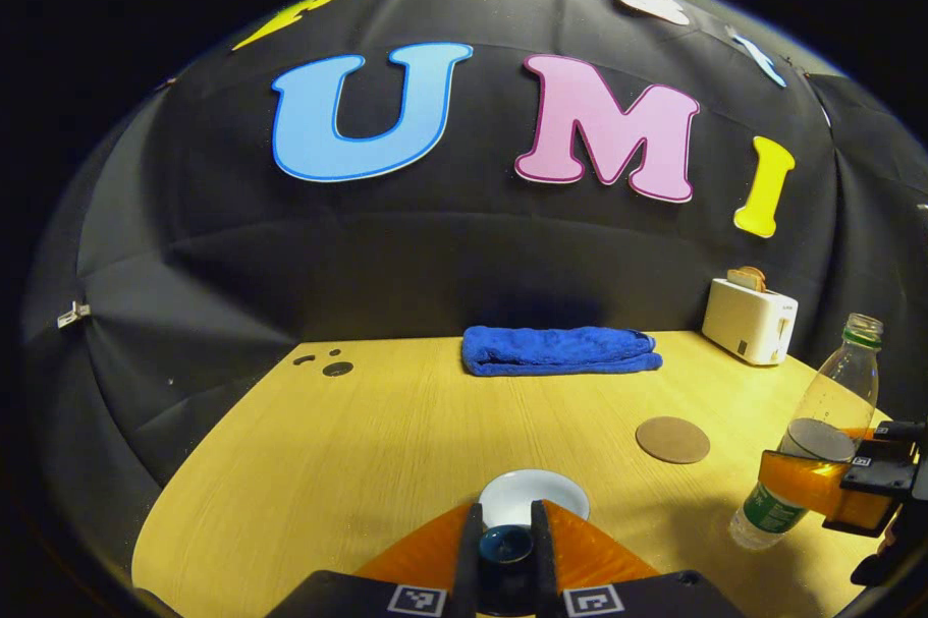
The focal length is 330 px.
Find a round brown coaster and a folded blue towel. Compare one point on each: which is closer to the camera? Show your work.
Round brown coaster: pixel (672, 439), depth ~ 35.7 cm
Folded blue towel: pixel (560, 349), depth ~ 60.5 cm
Compare the depths: 35.7 < 60.5
Answer: round brown coaster
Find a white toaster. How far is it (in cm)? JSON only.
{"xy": [750, 320], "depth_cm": 52.0}
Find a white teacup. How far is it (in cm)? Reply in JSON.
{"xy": [533, 492], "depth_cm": 24.9}
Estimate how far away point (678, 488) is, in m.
0.280
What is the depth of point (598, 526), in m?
0.245
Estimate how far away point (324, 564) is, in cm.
18.7
